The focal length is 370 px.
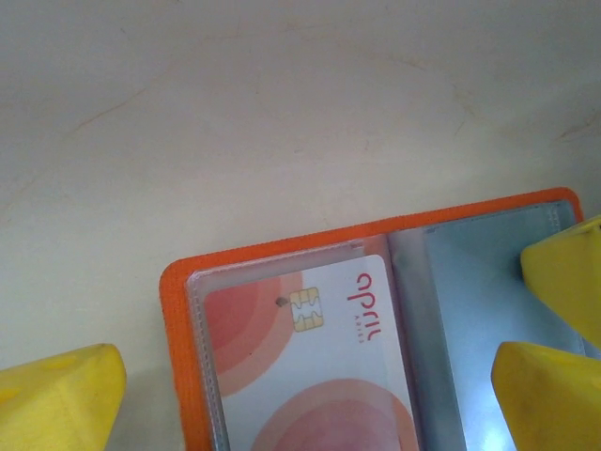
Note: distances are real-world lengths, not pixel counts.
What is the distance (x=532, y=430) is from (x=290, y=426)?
0.060 metres

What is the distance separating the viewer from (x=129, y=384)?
0.115m

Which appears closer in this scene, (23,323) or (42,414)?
(42,414)

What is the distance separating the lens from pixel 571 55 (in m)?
0.137

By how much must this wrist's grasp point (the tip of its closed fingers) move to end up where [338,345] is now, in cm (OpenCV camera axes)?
(0.9, 0.0, 1.4)

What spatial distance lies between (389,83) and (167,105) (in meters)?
0.075

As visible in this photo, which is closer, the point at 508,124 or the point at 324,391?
the point at 324,391

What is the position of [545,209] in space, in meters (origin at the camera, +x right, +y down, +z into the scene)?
(0.085, -0.005, 0.127)

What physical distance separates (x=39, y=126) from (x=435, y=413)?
153 millimetres

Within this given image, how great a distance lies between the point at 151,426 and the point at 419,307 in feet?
0.302

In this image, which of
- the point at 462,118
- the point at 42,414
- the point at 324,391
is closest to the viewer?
the point at 42,414

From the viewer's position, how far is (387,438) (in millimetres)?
109

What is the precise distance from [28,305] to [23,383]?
0.050m

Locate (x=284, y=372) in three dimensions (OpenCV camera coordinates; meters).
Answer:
(-0.005, 0.042, 0.104)

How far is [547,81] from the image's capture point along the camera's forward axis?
136 mm

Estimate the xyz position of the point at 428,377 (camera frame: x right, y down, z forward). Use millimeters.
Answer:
(40, 48, 115)

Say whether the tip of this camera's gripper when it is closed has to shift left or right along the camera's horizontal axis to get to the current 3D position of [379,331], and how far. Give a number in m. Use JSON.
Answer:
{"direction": "right", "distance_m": 0.022}

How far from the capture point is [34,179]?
11.3 centimetres

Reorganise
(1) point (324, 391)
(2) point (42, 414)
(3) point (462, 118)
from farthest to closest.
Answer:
(3) point (462, 118) > (1) point (324, 391) > (2) point (42, 414)

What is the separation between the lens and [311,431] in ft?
0.345

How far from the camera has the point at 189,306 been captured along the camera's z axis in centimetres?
10.5

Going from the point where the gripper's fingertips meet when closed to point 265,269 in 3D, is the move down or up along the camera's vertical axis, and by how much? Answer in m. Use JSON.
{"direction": "up", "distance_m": 0.022}

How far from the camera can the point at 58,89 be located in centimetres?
11.5

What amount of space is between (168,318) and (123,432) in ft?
0.142

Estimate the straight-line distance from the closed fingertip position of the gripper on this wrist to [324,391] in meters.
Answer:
0.019

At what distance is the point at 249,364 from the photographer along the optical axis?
103mm

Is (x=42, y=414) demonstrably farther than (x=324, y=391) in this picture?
No
